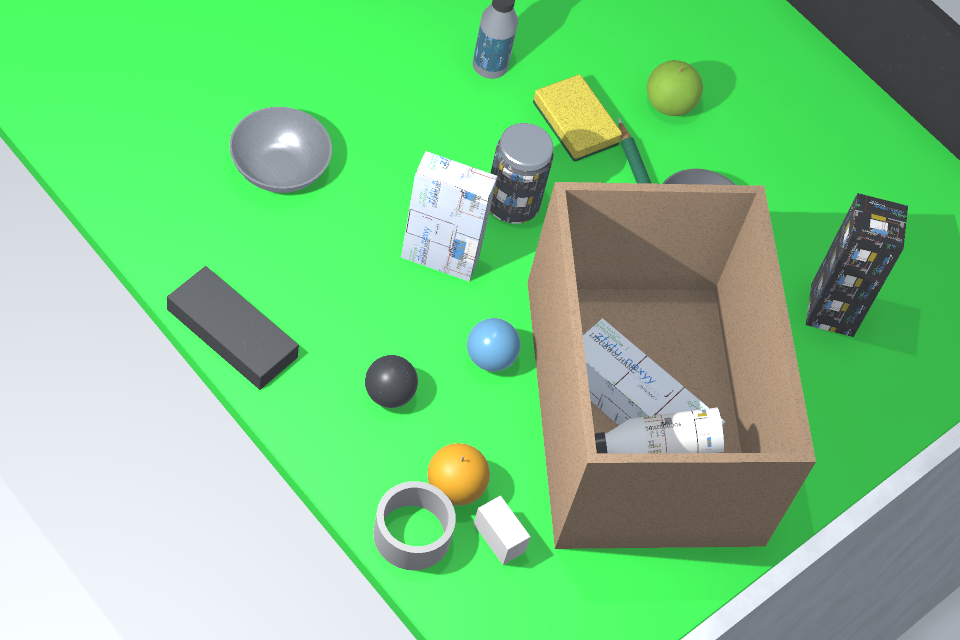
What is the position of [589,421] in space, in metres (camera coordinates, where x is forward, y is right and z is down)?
(2.097, 0.122, 0.113)

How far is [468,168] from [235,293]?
12.98 inches

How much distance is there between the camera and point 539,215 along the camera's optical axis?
2.512 m

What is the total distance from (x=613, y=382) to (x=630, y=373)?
26 mm

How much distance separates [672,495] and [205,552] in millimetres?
1067

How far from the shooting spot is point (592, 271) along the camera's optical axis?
7.945 ft

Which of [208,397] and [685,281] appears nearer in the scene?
[685,281]

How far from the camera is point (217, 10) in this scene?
8.621 feet

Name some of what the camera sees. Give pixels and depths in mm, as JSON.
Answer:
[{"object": "bottle", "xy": [495, 39], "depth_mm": 2557}, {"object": "box", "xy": [448, 215], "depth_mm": 2340}]

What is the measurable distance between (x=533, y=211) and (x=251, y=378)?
44.6 centimetres

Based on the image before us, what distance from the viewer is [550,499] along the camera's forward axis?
228.3 centimetres

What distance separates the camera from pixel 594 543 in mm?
2249

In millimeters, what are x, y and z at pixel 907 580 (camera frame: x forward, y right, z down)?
(2518, 570, 347)

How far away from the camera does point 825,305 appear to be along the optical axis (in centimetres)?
242.9

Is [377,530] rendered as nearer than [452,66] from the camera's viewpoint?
Yes

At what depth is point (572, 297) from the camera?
218.3 centimetres

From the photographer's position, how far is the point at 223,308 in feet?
7.656

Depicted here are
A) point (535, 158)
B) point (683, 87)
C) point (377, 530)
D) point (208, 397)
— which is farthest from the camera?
point (208, 397)
